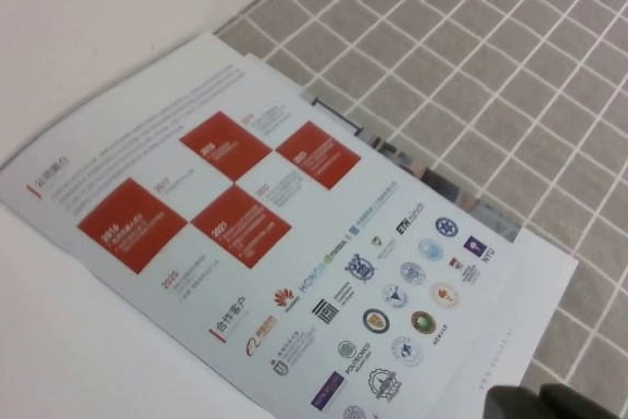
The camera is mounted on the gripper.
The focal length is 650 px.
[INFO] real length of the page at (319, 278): 11.9 inches
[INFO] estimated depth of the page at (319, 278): 16.6 inches
